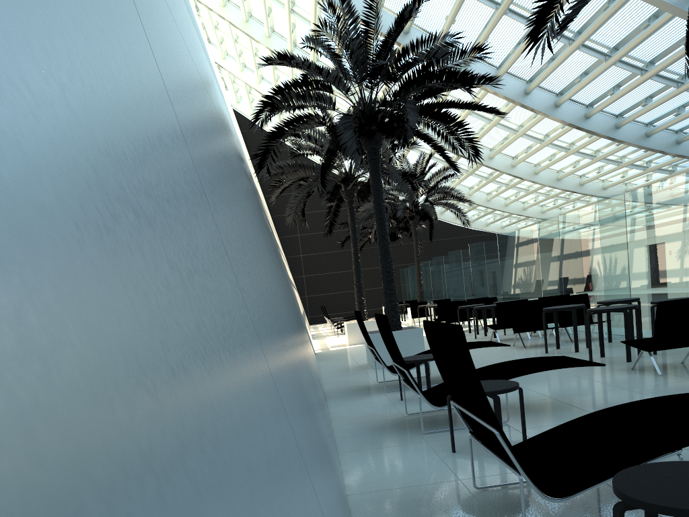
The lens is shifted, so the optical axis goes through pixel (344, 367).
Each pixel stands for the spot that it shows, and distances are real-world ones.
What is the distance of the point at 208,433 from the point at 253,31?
81.1ft

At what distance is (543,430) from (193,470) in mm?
4901

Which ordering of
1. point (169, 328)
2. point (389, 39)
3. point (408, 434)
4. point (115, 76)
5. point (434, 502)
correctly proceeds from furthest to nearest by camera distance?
1. point (389, 39)
2. point (408, 434)
3. point (434, 502)
4. point (115, 76)
5. point (169, 328)

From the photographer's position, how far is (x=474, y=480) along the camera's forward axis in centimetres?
382

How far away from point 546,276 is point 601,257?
9.35ft

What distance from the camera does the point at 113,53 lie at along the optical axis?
3.52 feet

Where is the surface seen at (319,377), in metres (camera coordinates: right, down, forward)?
(-0.40, 0.17, 9.52)

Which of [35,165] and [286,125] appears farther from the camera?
[286,125]

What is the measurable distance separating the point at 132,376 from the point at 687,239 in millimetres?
10461

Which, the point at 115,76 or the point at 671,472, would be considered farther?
the point at 671,472

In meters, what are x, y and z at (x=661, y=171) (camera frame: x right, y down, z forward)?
(11.07, -6.83, 20.47)

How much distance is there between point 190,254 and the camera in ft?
3.74

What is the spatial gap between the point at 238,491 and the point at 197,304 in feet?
1.18

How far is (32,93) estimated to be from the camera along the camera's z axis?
0.56 m

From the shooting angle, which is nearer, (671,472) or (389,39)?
(671,472)

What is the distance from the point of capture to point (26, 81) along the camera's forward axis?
552mm

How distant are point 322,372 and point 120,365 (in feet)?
35.0

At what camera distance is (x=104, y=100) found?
86cm

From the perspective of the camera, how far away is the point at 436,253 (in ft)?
118

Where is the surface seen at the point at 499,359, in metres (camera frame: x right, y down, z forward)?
(2.66, -0.14, 10.06)

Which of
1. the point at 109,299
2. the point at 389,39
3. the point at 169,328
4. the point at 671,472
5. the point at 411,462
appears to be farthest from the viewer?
the point at 389,39

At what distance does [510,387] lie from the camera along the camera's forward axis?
4.55 meters

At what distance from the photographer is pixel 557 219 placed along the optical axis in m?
13.6
